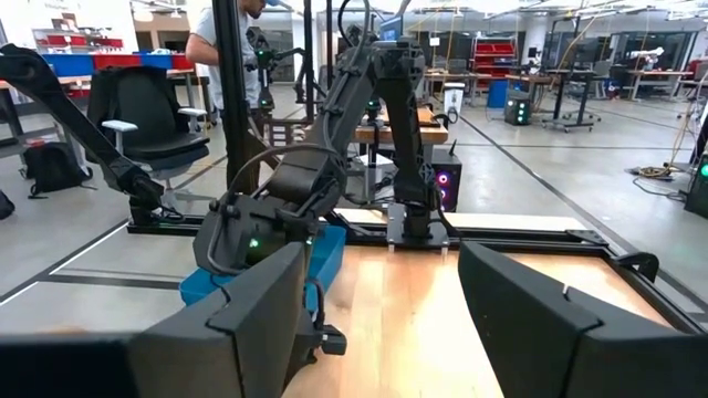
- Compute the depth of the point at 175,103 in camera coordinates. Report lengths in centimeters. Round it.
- 287 centimeters
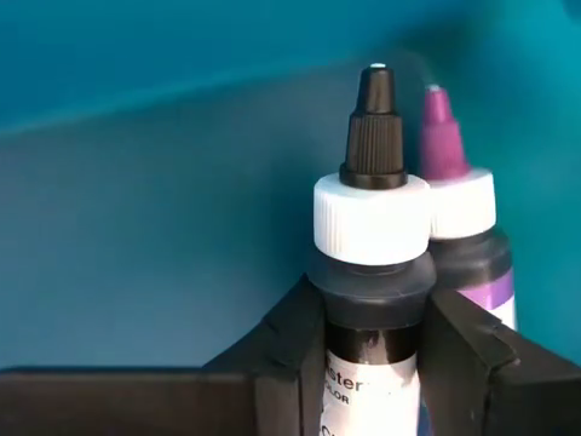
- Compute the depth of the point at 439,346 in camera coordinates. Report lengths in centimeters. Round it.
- 8 centimeters
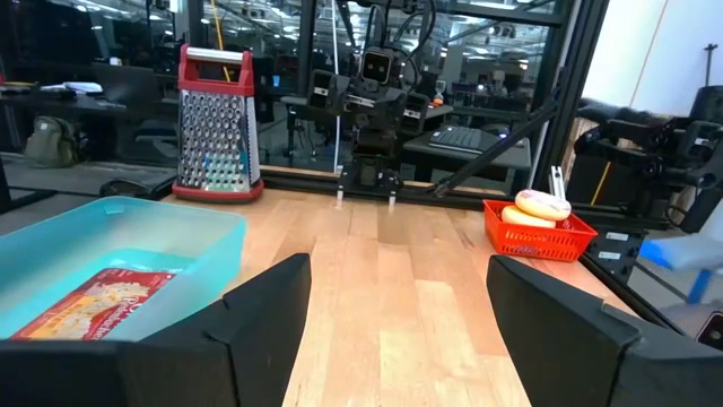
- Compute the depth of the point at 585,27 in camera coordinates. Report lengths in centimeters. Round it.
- 65 centimeters
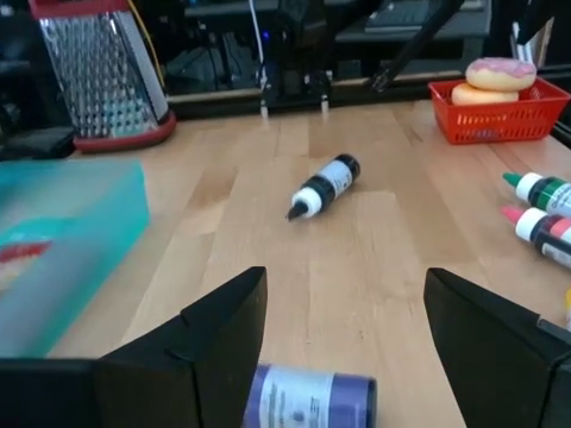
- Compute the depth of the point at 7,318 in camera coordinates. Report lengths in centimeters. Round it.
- 26 centimeters
